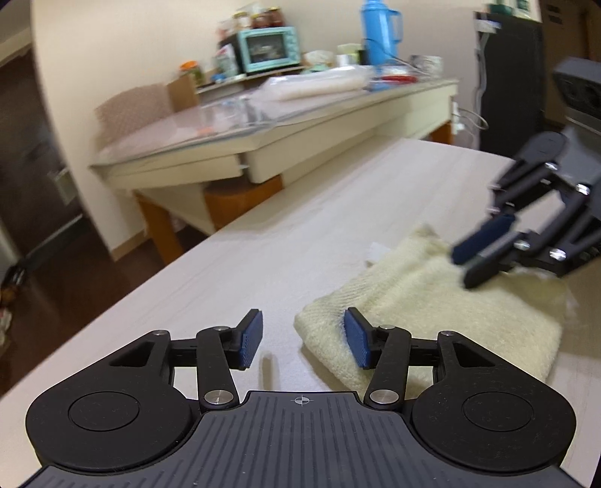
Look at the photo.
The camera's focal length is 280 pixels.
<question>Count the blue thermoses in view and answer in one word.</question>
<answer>One</answer>
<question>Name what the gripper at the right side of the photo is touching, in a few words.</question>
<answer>a pale yellow-green cloth</answer>
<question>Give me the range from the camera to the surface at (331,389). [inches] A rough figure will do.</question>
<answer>approx. 6in</answer>
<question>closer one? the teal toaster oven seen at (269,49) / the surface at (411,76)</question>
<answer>the surface at (411,76)</answer>
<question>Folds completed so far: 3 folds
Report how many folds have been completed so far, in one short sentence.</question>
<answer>3 folds have been completed so far.</answer>
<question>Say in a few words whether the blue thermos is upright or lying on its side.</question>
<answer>standing upright</answer>
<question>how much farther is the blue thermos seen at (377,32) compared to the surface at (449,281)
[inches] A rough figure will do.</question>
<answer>approx. 25in</answer>
